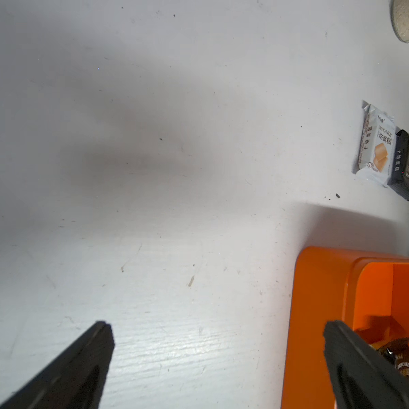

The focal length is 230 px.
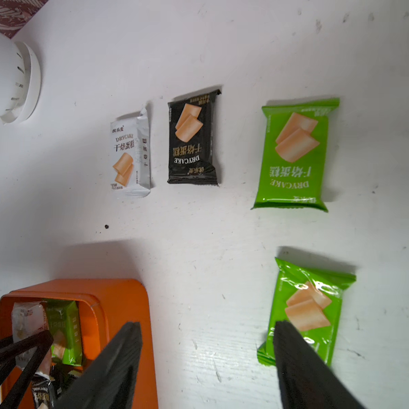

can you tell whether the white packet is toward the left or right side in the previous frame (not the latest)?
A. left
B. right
B
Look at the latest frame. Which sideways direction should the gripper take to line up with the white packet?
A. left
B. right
A
